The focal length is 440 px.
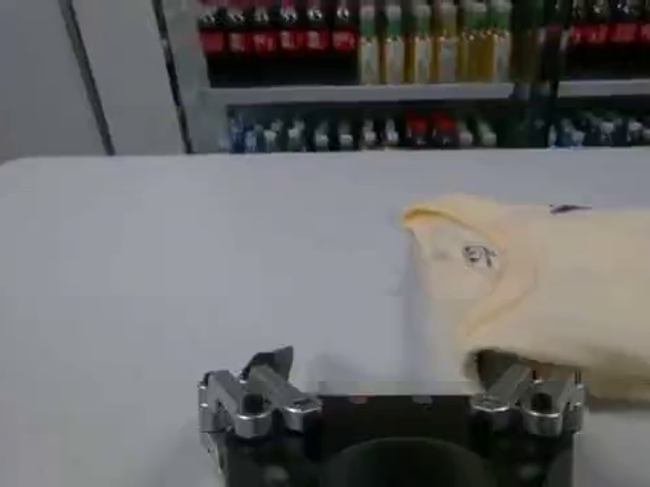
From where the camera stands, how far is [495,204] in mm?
373

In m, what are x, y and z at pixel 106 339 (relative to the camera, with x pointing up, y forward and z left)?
(-0.059, 0.276, 0.133)

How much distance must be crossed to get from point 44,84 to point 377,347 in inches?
85.44

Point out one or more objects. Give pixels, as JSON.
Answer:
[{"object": "T-shirt", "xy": [622, 298]}]

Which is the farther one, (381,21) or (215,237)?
(381,21)

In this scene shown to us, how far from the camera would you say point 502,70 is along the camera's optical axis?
1.187 m

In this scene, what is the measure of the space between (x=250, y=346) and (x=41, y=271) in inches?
7.69

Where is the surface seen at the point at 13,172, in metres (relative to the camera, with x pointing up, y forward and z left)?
(0.083, 0.538, 0.363)

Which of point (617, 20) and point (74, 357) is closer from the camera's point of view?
point (74, 357)

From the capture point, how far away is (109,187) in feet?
1.609

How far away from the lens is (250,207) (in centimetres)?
42.8

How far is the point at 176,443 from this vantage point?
20.9 centimetres

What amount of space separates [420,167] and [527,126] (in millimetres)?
856

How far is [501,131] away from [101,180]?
1.184 m

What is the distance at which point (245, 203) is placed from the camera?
438 millimetres

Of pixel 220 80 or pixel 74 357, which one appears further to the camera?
pixel 220 80

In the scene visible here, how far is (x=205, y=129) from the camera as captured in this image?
1.317 meters

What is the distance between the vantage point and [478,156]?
1.699ft
